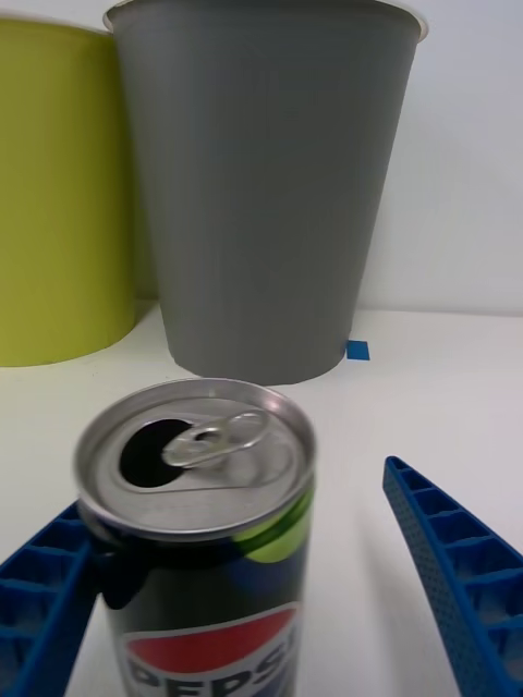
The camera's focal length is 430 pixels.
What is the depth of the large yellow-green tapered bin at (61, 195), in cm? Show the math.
Actual size ≈ 22.7 cm
Opposite edges: (67, 26), (67, 358)
Apparent size = 358 − 26 = 332 px
Depth = focal length × actual size / apparent size = 430 × 22.7 / 332 = 29.4 cm
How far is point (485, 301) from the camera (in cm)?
45.3
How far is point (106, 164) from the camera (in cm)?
31.5
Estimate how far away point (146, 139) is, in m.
0.259
